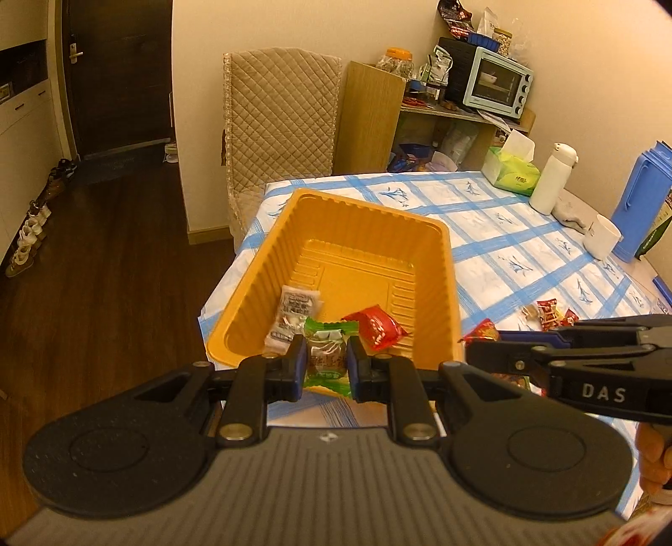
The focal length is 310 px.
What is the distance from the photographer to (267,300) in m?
0.32

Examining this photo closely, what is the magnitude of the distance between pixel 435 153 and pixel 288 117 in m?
0.71

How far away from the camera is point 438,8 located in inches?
41.79

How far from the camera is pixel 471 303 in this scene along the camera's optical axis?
0.40 meters

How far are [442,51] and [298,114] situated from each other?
0.76 metres

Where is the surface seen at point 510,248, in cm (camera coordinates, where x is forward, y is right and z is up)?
(51.2, 33.9, 3.3)

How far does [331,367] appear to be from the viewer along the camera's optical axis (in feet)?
0.46

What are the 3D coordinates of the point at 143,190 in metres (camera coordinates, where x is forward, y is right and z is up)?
(1.837, -1.265, 0.513)

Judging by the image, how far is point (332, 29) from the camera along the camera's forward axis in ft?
3.35

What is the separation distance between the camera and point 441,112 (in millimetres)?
1041

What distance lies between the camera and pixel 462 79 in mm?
1112

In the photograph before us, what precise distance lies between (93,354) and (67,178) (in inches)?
69.13

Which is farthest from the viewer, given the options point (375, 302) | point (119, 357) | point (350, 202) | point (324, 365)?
point (119, 357)

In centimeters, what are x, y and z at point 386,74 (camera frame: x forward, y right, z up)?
(96.7, 21.1, 69.0)

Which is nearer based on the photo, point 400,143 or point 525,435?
point 525,435

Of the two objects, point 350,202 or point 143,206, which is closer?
point 350,202

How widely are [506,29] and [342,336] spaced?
181.9cm

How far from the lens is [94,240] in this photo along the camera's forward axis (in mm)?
1440

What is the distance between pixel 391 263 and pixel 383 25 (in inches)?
48.69

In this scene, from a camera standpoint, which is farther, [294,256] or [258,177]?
[258,177]

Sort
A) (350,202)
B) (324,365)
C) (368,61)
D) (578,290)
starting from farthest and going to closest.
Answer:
(368,61) → (578,290) → (350,202) → (324,365)

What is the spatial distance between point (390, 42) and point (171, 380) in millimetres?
1511

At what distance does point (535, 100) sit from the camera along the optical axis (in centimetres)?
119.0
